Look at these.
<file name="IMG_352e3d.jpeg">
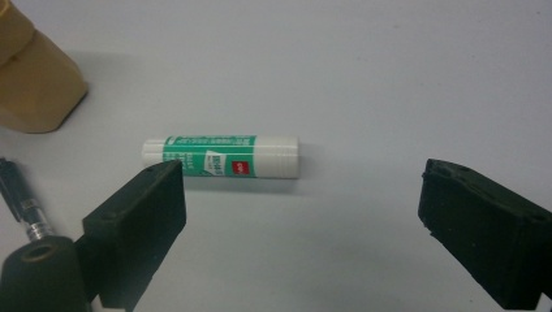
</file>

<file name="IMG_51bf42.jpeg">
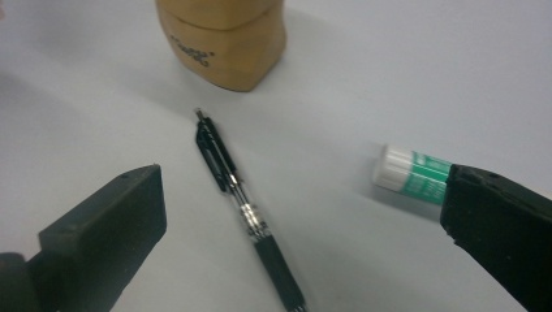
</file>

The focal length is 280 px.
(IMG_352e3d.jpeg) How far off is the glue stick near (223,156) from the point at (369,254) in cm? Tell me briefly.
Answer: 9.6 cm
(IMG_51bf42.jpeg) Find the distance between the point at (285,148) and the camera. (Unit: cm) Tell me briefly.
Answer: I'd estimate 18.3 cm.
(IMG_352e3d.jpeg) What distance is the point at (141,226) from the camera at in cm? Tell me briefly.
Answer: Close to 7.1 cm.
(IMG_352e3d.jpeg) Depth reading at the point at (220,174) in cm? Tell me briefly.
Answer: Maybe 17.0 cm.
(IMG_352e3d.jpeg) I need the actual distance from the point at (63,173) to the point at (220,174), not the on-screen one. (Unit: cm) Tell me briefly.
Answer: Close to 12.1 cm.
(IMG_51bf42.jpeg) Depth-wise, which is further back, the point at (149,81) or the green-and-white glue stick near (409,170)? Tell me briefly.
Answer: the point at (149,81)
